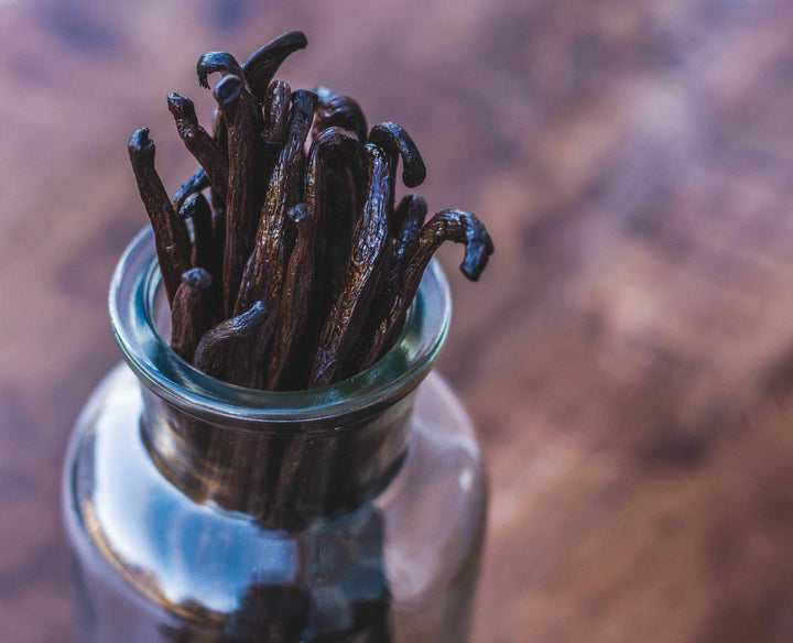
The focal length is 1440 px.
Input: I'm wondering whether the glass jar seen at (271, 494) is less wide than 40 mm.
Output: No.
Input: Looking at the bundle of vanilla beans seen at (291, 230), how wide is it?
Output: 41 mm.
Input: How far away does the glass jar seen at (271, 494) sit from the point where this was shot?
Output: 230 mm.
